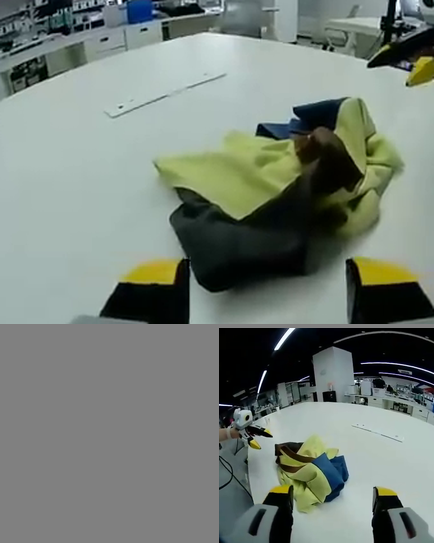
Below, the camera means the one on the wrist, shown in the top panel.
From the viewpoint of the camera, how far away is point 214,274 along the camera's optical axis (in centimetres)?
17.0

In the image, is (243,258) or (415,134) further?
(415,134)

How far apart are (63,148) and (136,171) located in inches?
6.83

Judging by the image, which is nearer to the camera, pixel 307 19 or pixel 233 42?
pixel 233 42

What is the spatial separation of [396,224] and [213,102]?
0.371 metres

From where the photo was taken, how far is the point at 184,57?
80.9 centimetres

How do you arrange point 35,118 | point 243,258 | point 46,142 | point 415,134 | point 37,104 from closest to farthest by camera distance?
point 243,258, point 415,134, point 46,142, point 35,118, point 37,104

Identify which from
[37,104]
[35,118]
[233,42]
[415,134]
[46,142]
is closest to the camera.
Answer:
[415,134]

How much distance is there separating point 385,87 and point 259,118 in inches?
14.12

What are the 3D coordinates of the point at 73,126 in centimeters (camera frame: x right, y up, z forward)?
(-27.9, 6.2, 46.4)

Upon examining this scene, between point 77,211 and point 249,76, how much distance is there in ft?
1.585

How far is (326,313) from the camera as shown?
0.546 ft

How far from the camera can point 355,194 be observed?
0.224 meters

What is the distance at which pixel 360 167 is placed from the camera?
249 millimetres

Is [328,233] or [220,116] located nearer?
[328,233]

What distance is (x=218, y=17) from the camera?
2841mm

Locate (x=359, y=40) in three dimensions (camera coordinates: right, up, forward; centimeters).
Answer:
(129.2, 115.0, 208.0)

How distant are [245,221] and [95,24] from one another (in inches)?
248.04

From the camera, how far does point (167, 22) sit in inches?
98.67

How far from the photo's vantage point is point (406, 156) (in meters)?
0.308

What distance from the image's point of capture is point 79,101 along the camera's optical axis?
1.893ft

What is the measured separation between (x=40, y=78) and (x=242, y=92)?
15.149 ft

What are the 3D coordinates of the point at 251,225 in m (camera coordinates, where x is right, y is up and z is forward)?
(0.025, -0.048, 0.198)
